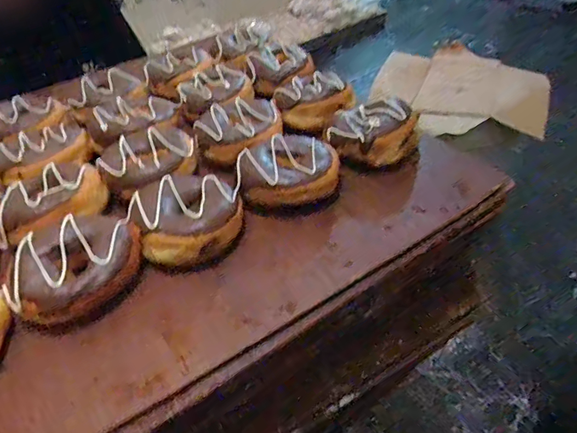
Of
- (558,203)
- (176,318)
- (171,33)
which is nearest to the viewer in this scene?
(176,318)

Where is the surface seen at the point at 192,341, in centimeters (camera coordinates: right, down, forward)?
(-7.1, 9.2, 31.3)

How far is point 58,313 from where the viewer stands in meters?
0.316

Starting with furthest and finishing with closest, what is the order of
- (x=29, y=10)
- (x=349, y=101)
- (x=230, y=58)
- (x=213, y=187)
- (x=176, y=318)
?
1. (x=29, y=10)
2. (x=230, y=58)
3. (x=349, y=101)
4. (x=213, y=187)
5. (x=176, y=318)

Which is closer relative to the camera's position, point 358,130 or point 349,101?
point 358,130

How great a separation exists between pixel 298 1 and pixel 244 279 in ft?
6.763

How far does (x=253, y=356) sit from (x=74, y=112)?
41.7cm

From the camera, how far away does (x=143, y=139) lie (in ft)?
1.502

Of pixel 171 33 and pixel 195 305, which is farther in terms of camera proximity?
pixel 171 33

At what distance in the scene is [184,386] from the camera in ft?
0.960

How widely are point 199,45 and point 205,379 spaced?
51.9cm

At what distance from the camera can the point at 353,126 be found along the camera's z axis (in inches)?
17.17

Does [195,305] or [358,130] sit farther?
[358,130]

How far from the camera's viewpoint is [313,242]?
14.78 inches

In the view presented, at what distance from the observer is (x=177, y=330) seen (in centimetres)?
32.1

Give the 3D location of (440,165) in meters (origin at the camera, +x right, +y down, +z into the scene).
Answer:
(0.290, -0.097, 0.814)

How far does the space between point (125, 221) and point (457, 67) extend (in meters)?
0.841

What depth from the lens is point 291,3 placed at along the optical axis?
2124 mm

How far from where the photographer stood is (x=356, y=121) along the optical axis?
1.446 feet

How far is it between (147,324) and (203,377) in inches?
2.58

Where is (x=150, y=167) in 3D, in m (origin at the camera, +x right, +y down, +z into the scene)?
(-0.135, -0.048, 0.418)

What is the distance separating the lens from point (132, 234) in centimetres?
36.4

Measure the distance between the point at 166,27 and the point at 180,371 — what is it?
77.92 inches
